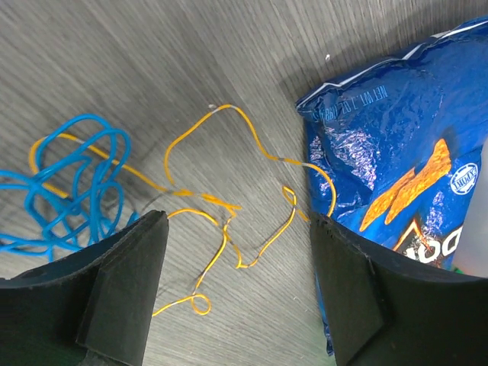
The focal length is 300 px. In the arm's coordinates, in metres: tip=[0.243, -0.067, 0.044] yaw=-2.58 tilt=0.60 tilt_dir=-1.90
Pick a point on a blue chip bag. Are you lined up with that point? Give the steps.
Blue chip bag: at (397, 127)
Spot straight below the gripper: (211, 191)
Error right in the picture ≈ 0.096 m
Error up in the picture ≈ 0.036 m
Picture right, in the arm's axes = (cos(yaw), sin(yaw)) = (cos(-2.58), sin(-2.58)) = (-0.846, -0.533)
Picture up, in the arm's axes = (-sin(yaw), cos(yaw)) = (0.533, -0.846)
Move = error right × picture right + error up × picture up = 0.096 × (-0.846, -0.533) + 0.036 × (0.533, -0.846) = (-0.062, -0.082) m
Target = tip + move = (0.243, -0.067) + (-0.062, -0.082) = (0.181, -0.149) m
Length of the move = √((-0.062)² + (-0.082)²) = 0.103 m
Lined up (within 0.02 m)? 0.103 ≥ 0.02, so no
